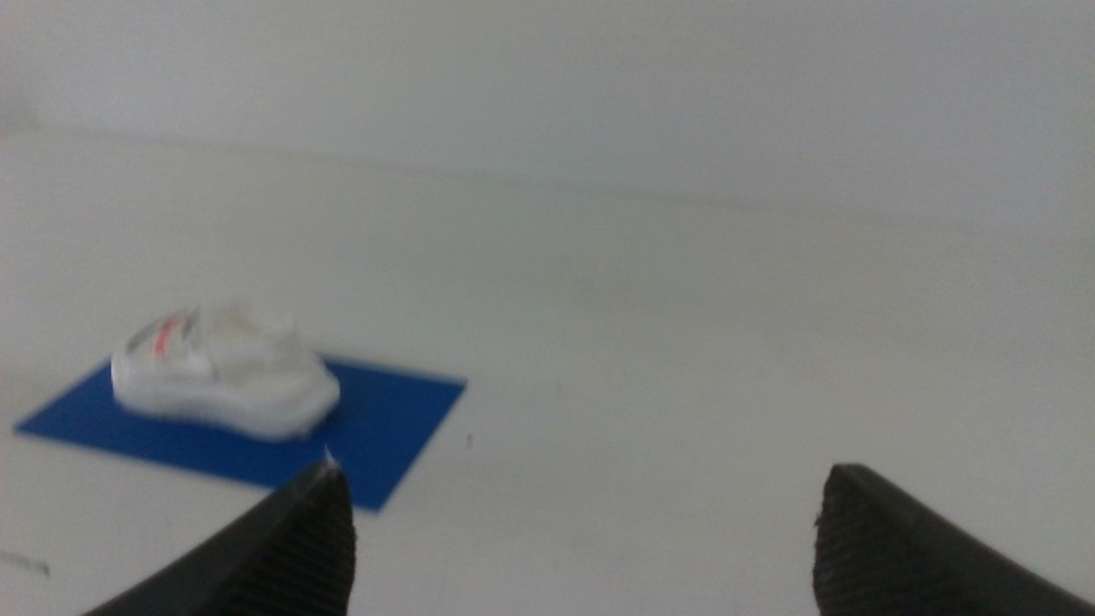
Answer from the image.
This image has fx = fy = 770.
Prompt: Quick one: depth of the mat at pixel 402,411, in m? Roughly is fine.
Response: Approximately 0.39 m.

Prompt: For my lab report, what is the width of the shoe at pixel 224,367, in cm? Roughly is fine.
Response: Approximately 6 cm.

